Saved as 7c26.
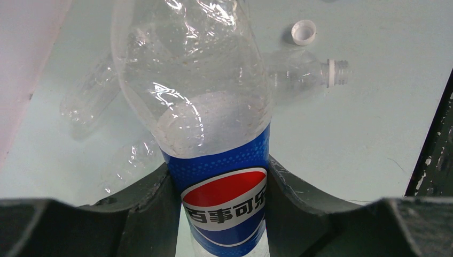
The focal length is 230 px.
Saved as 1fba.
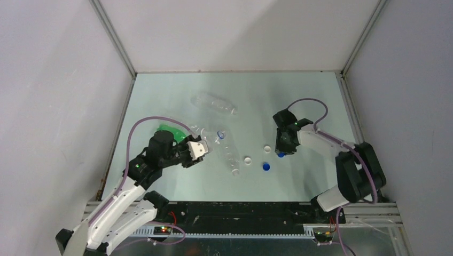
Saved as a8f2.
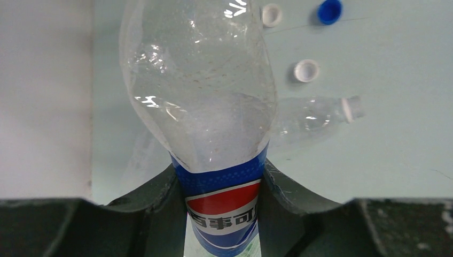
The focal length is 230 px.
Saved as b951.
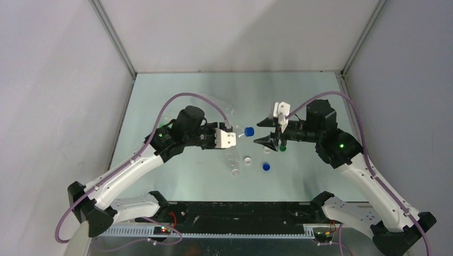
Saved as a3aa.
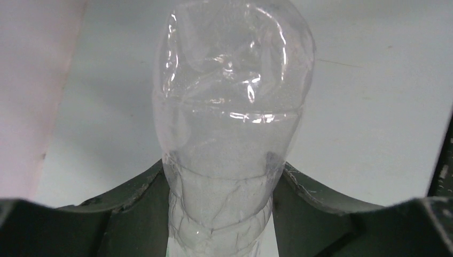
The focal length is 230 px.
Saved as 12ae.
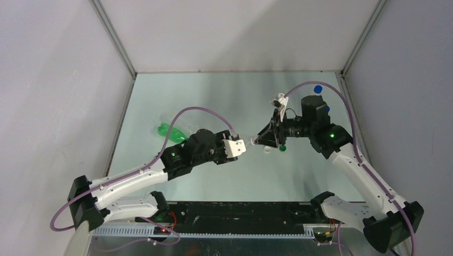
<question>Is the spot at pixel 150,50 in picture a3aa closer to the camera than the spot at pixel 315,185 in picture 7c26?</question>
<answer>nope</answer>
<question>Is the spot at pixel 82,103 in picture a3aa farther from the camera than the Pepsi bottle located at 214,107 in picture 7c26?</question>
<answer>yep</answer>
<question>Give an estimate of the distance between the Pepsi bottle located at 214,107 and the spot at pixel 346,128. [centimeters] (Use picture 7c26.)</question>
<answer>24.4cm</answer>
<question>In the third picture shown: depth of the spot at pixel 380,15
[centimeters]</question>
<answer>28.6cm</answer>
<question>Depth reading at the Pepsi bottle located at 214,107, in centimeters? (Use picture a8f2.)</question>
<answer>7.7cm</answer>
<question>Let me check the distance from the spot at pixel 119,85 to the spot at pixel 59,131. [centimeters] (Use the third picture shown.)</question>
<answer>18.9cm</answer>
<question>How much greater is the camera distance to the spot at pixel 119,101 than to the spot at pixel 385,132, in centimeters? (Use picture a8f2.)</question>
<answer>25.2cm</answer>
